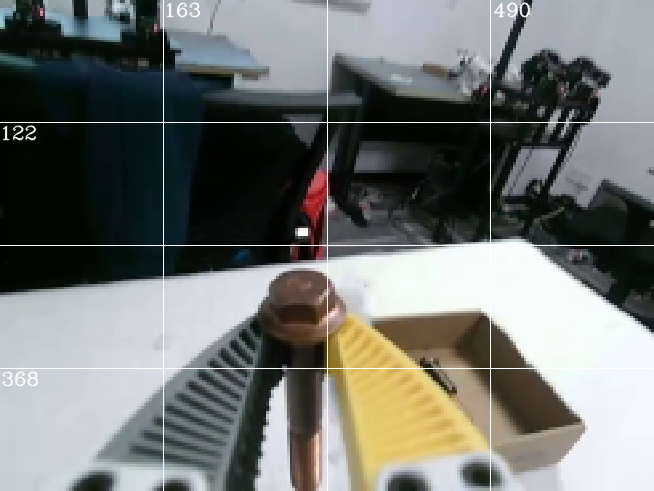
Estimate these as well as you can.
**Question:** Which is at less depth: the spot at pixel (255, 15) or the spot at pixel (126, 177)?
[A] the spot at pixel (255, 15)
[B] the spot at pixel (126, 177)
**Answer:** B

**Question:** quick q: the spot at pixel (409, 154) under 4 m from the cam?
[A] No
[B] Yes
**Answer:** B

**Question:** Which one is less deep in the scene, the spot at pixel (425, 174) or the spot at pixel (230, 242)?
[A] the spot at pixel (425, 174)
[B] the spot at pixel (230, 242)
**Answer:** B

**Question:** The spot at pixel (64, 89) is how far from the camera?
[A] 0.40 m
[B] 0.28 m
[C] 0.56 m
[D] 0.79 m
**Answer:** A

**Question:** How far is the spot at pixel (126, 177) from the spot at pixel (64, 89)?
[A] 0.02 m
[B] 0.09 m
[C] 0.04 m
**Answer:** B

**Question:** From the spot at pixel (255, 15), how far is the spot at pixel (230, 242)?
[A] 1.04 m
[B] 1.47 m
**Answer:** B

